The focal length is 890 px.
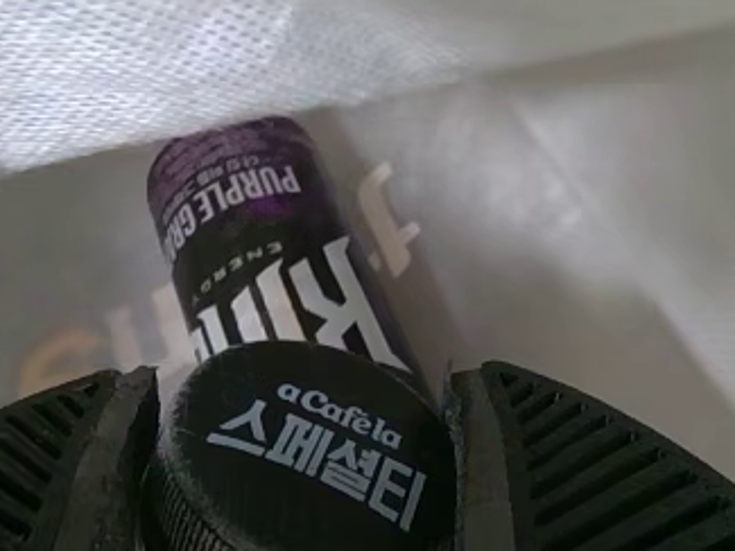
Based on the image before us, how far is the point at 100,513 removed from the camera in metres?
0.088

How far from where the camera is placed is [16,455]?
0.318 ft

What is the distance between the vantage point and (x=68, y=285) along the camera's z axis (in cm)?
31.1

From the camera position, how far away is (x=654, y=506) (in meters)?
0.087

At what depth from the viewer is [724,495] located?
87mm

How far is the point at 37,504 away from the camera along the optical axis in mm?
90

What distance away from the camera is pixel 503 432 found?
10.1cm
